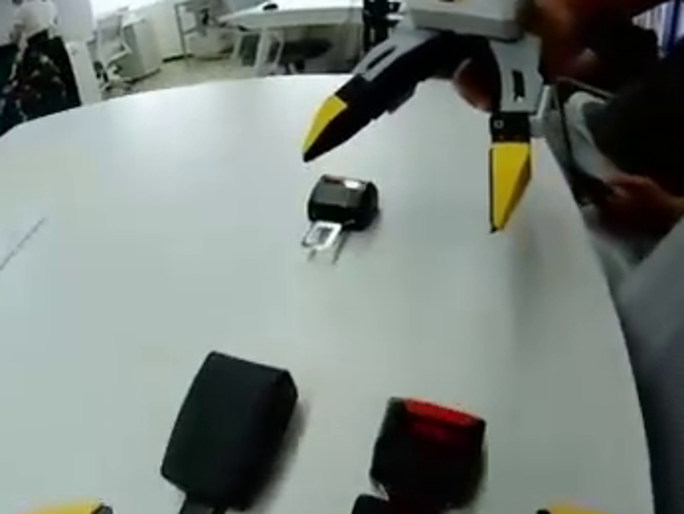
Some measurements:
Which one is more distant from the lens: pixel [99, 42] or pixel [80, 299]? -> pixel [99, 42]
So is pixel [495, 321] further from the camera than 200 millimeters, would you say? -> Yep.
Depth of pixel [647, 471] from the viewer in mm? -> 167
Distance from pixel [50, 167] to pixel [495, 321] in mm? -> 618
